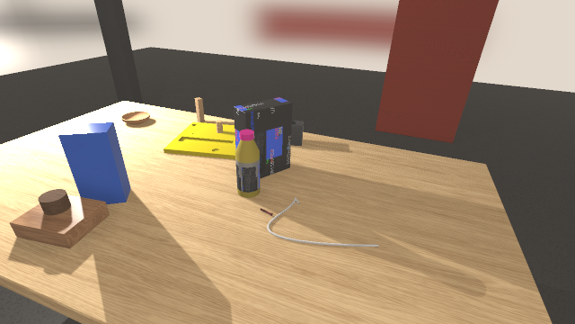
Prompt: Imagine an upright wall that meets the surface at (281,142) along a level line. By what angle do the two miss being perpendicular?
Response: Approx. 90 deg.

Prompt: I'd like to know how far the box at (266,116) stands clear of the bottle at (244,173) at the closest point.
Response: Approx. 0.8 cm.

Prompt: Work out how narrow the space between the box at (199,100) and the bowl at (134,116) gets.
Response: Approx. 15.5 cm.

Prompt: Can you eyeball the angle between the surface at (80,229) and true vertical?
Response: Approx. 0 deg.

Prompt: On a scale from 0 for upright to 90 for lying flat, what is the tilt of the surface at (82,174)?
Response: Approx. 0 deg.

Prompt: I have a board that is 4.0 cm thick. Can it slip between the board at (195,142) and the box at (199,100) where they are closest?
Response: No.

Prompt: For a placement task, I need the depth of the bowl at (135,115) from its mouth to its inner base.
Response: Approx. 2.1 cm.

